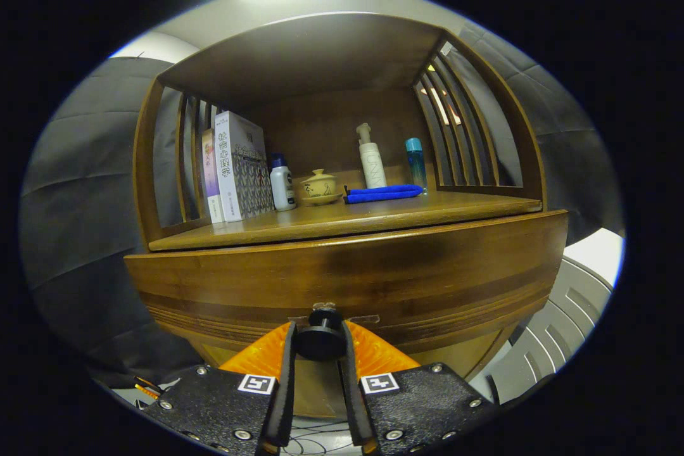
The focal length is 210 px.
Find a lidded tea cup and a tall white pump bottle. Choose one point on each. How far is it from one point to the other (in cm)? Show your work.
Lidded tea cup: at (318, 185), depth ≈ 40.2 cm
Tall white pump bottle: at (372, 158), depth ≈ 40.8 cm
Gap in the image plane ≈ 13.8 cm
Depth gap = 40.8 − 40.2 = 0.6 cm
Straight-line distance = √(gap in the image plane² + depth gap²) = √(13.8² + 0.6²) = 13.8 cm
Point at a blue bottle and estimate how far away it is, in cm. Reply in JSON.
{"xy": [415, 161], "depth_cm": 38.4}
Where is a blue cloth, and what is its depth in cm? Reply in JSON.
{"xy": [382, 193], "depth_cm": 34.5}
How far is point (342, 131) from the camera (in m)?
0.48
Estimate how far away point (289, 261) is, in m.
0.16
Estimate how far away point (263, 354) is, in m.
0.10
